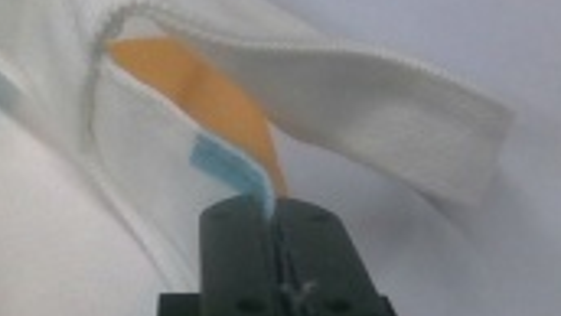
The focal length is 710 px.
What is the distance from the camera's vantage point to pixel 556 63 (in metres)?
0.200

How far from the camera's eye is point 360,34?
20.9 cm

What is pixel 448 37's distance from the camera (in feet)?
0.677

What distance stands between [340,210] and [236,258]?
98 millimetres

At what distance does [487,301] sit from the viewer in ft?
0.564

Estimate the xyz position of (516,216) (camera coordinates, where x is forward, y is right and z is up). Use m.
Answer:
(0.181, 0.057, -0.015)

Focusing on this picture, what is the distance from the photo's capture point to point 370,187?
186mm

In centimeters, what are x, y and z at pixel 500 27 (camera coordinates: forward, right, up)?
(20.7, 6.0, 3.6)

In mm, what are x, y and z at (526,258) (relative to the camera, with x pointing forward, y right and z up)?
(176, 58, -25)

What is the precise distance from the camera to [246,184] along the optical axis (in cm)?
11.7

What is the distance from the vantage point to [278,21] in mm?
211

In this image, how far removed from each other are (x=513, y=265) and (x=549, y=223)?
1.4cm

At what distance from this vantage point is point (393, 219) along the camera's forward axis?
0.182 m

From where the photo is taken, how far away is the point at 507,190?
7.26 inches

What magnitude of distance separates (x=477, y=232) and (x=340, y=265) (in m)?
0.100

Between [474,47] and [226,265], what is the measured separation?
0.138m
